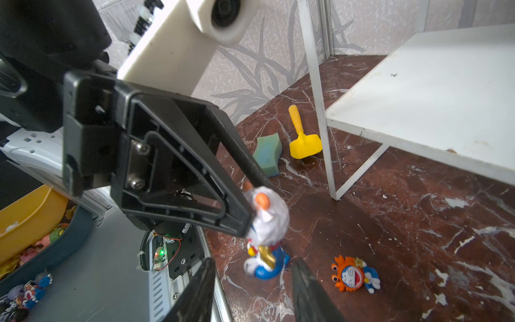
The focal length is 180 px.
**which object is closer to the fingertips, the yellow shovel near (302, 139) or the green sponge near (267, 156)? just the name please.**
green sponge

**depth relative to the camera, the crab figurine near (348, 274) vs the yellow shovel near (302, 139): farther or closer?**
closer

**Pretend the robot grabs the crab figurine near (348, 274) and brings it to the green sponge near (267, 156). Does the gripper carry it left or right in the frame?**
left

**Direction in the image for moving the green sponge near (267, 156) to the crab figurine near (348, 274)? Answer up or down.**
down

